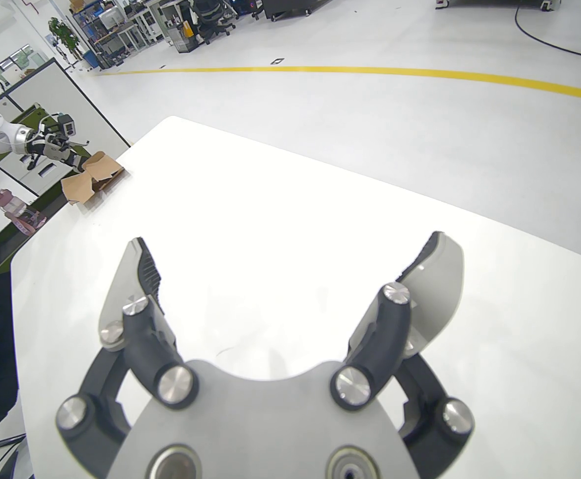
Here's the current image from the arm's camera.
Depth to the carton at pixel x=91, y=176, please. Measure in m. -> 0.528 m
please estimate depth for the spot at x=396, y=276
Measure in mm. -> 260 mm
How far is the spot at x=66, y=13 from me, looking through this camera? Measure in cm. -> 253.2 cm
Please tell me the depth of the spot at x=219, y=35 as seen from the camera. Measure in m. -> 2.783 m
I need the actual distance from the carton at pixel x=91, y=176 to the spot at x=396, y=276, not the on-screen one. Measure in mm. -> 690 mm
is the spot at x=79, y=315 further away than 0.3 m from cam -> yep
